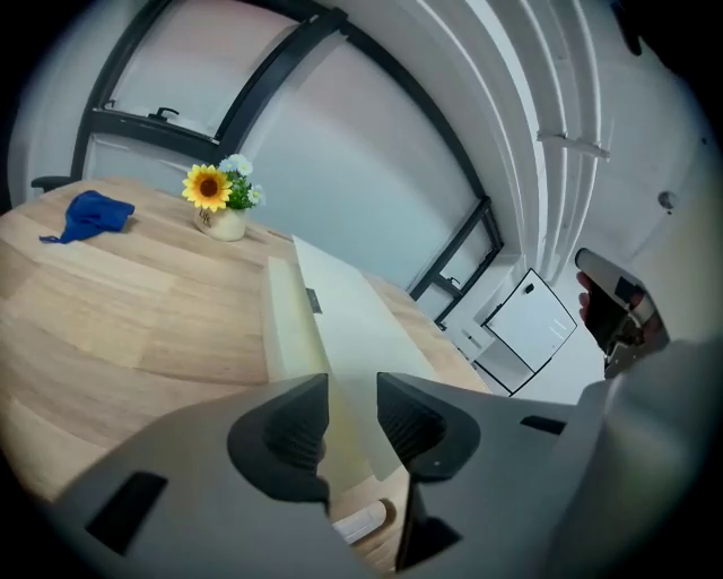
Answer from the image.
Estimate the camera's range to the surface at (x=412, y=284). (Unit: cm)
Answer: 159.9 centimeters from the camera.
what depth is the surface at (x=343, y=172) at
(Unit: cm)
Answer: It's 80.0 centimeters away.
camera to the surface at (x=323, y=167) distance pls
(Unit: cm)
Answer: It's roughly 75.0 centimeters from the lens.
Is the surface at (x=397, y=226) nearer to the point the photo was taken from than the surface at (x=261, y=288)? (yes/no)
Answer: No
